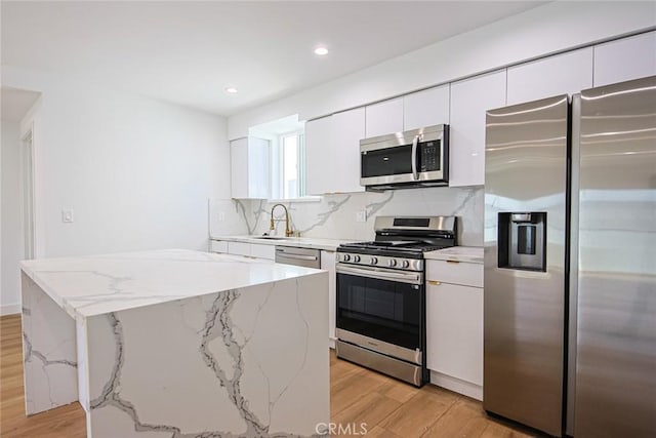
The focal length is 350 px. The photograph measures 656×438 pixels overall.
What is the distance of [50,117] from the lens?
315 cm

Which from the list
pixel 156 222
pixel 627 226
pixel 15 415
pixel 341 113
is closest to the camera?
pixel 627 226

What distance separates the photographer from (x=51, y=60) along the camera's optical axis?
2834 mm

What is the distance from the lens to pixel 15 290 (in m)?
4.07

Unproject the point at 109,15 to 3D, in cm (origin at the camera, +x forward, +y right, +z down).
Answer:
(218, -135, -125)

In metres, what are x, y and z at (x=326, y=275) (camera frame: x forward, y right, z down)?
(1.50, -0.01, 0.24)

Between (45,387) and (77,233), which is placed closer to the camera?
(45,387)

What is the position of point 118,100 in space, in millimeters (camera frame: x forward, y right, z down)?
(3539, -2105, -1194)

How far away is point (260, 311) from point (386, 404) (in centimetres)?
138

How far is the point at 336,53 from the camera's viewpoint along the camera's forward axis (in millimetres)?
2697

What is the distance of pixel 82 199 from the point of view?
3.34 meters

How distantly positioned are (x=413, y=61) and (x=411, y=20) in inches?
17.7

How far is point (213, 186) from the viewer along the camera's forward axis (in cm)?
438

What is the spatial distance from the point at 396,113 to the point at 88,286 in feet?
7.74

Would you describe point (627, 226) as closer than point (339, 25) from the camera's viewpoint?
Yes

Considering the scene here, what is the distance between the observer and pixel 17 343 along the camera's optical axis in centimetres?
313

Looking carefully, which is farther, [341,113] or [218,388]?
[341,113]

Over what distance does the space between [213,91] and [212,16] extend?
4.74ft

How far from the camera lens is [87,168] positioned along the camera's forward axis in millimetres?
3371

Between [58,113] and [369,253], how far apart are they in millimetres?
3053

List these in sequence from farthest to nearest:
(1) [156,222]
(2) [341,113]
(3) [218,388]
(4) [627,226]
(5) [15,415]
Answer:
1. (1) [156,222]
2. (2) [341,113]
3. (5) [15,415]
4. (4) [627,226]
5. (3) [218,388]

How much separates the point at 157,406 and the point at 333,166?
2.55 meters

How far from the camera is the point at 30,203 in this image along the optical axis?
4.11 metres
